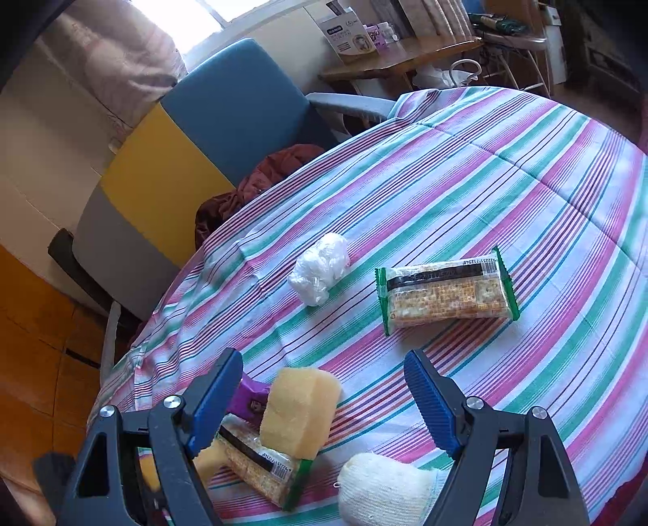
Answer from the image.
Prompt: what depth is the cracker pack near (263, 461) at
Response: 16.8 cm

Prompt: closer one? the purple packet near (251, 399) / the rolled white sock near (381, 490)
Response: the rolled white sock

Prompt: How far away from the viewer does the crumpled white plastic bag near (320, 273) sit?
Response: 22.8 cm

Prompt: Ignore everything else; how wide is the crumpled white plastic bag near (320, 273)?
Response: 4.3 cm

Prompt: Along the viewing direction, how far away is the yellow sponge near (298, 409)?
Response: 14.6 cm

